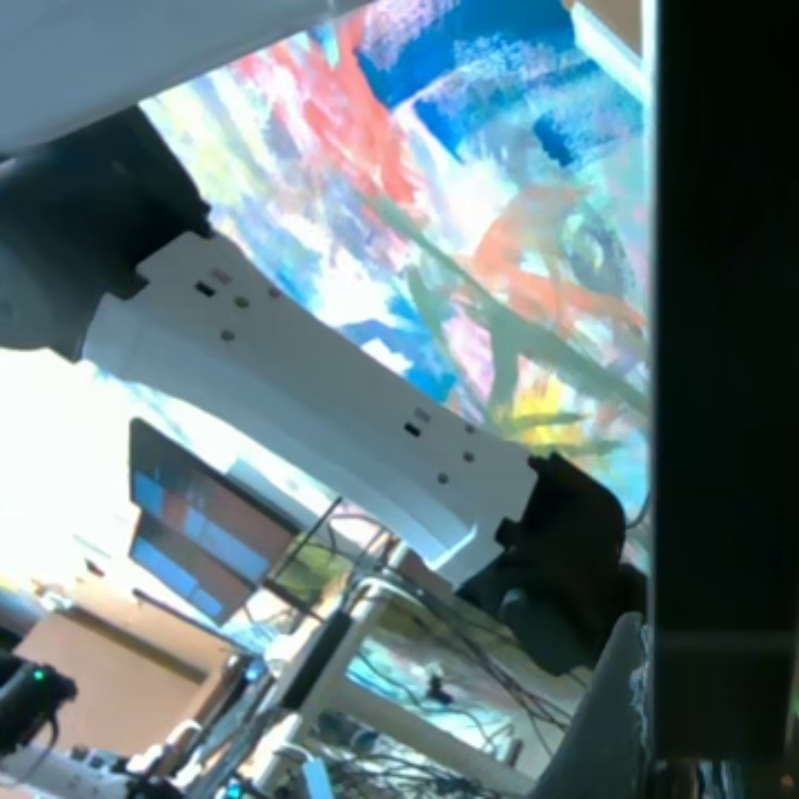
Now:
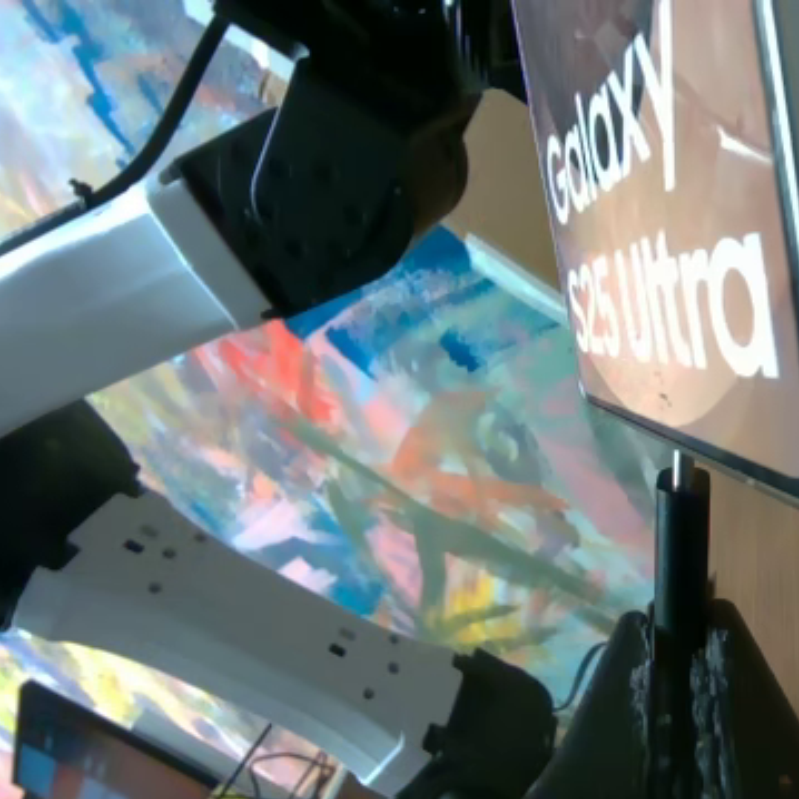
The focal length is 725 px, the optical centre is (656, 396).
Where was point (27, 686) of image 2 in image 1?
[135, 422]
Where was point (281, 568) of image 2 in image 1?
[360, 345]
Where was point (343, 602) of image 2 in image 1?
[419, 386]
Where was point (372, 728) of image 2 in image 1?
[445, 514]
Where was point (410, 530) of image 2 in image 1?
[486, 327]
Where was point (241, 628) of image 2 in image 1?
[314, 394]
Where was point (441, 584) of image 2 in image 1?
[512, 383]
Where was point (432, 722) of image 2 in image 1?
[506, 516]
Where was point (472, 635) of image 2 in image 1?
[537, 437]
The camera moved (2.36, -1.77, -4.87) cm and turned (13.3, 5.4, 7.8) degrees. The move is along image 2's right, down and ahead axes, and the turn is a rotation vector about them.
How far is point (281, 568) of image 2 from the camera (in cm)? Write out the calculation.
Same point in image 1: (360, 345)
Lens distortion: small
With the camera's turn undone = (360, 345) rotated by (-13.3, -5.4, -7.8) degrees = (278, 564)
Shift in y = 564 − 568 = -4 px, too small to triangulate
Depth by eye ≈ 124.7 cm
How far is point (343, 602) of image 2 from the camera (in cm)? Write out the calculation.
Same point in image 1: (419, 386)
Lens distortion: small
With the camera's turn undone = (419, 386) rotated by (-13.3, -5.4, -7.8) degrees = (345, 599)
Shift in y = 599 − 602 = -3 px, too small to triangulate
Depth by eye ≈ 128.0 cm
